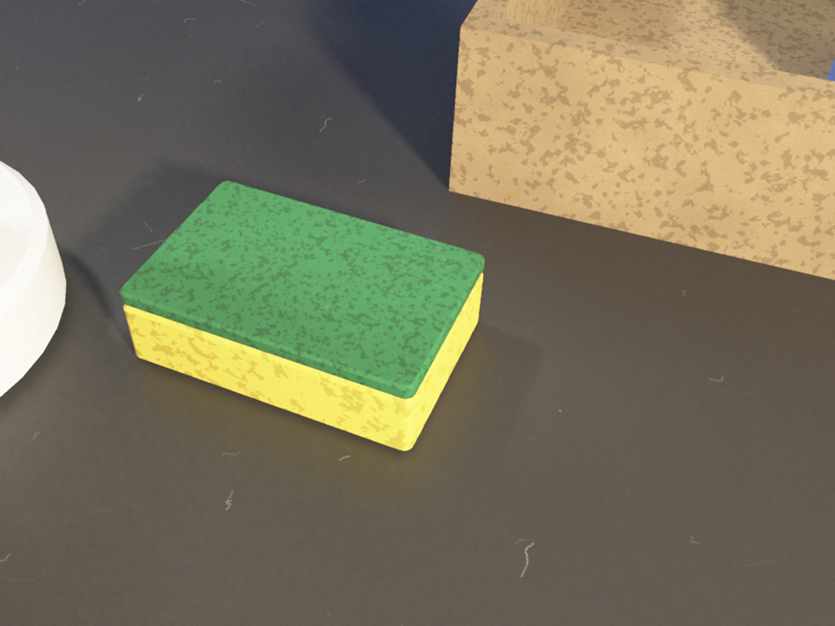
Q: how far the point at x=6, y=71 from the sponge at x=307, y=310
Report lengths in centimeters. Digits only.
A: 25.6
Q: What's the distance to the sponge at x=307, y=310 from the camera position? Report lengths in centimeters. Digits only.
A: 29.1
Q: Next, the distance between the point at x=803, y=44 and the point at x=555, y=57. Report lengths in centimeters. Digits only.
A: 22.3
